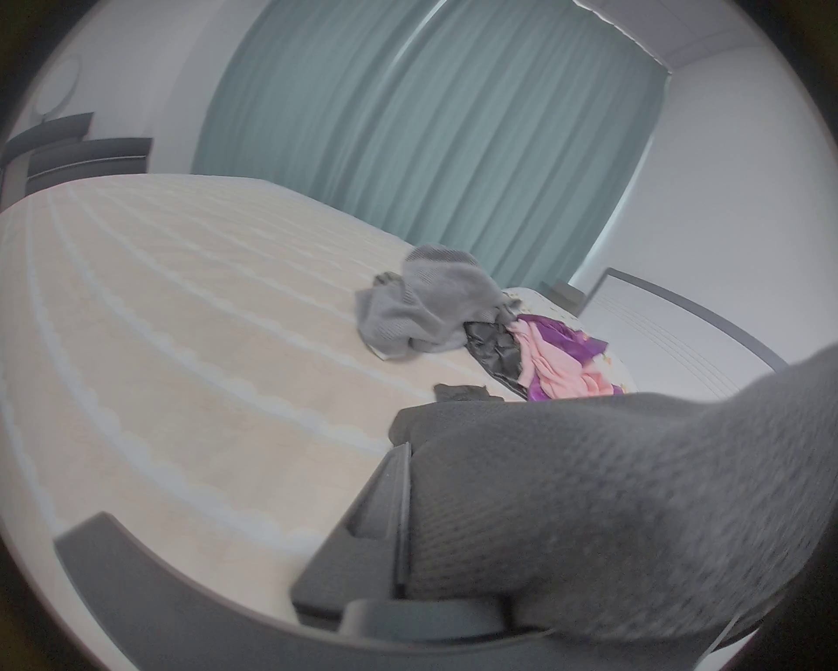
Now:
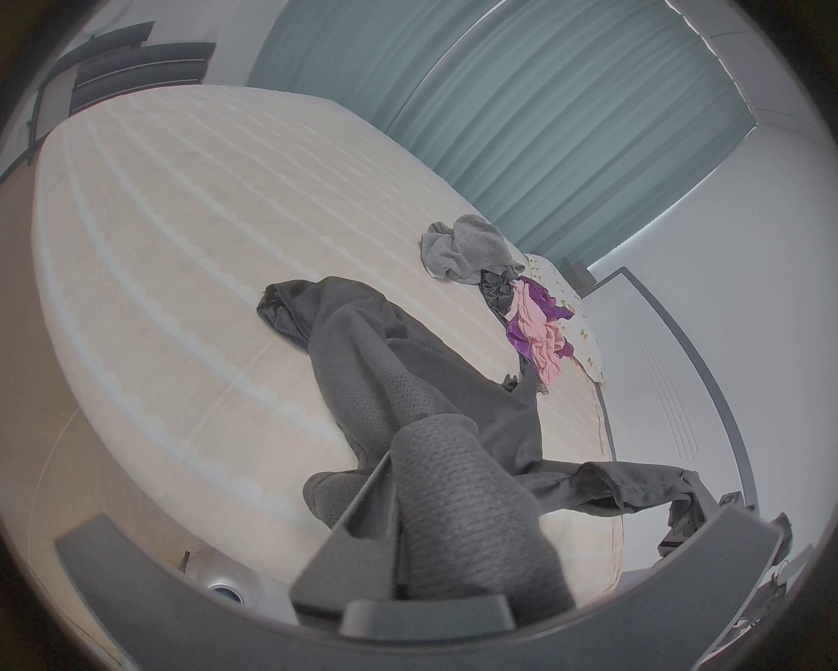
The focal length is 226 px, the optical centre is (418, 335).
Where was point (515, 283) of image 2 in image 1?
[515, 327]
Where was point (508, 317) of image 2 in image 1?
[524, 382]
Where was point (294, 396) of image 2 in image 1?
out of view
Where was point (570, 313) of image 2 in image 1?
[603, 344]
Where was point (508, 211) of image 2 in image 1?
[470, 252]
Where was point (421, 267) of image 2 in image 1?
[359, 348]
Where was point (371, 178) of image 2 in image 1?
[287, 239]
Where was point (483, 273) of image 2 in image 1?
[468, 326]
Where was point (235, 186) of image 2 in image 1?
[73, 279]
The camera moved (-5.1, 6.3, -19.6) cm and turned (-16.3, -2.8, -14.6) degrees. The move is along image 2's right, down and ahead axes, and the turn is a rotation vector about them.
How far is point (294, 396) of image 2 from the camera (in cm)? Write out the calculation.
In image 1: out of view, so can't triangulate
Depth ≈ 18.6 cm
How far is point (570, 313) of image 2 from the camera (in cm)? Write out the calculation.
In image 1: (603, 344)
Lens distortion: too large to triangulate
Depth ≈ 50.9 cm
